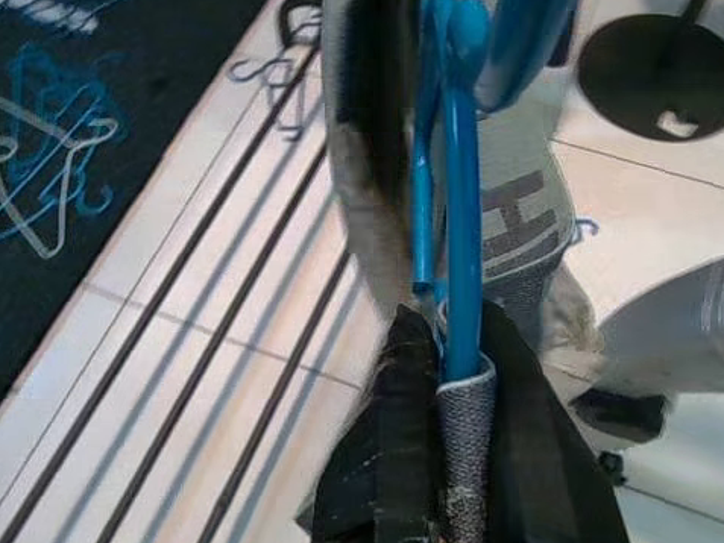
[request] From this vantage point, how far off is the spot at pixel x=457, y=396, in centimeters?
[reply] 7.4
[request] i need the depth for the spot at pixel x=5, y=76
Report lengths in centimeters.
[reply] 117.9
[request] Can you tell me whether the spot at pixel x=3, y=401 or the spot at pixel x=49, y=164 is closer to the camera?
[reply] spot at pixel x=3, y=401
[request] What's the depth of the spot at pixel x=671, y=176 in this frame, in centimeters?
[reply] 110.4
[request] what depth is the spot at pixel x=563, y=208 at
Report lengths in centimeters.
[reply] 15.0
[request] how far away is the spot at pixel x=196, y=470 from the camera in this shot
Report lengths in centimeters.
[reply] 86.3
